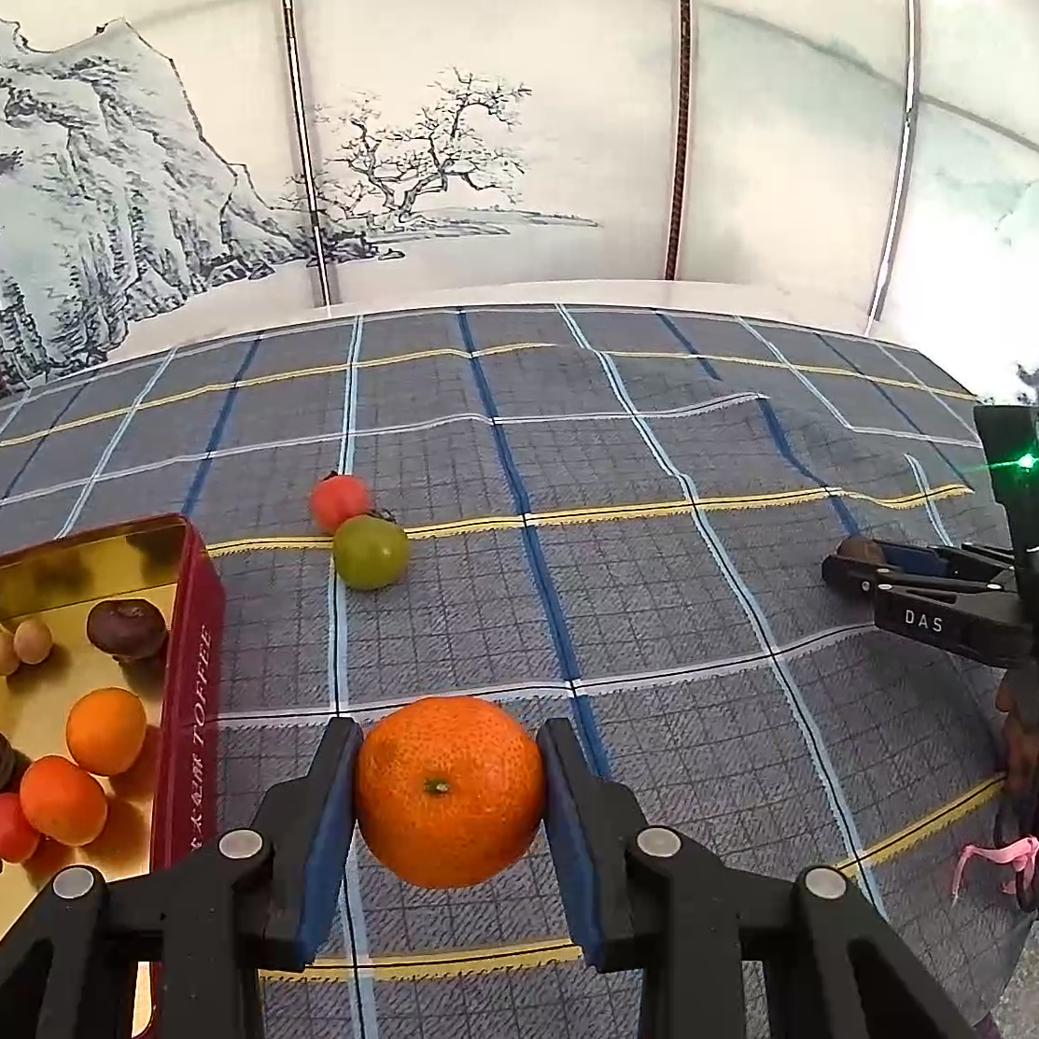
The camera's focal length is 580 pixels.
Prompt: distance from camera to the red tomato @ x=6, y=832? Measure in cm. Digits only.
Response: 17.1

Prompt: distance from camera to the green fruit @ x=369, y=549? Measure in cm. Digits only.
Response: 26.8

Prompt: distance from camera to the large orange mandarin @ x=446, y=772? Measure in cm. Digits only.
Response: 9.5

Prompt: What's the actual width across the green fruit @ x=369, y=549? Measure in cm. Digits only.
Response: 3.7

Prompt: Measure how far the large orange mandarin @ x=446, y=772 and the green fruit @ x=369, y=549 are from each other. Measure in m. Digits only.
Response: 0.184

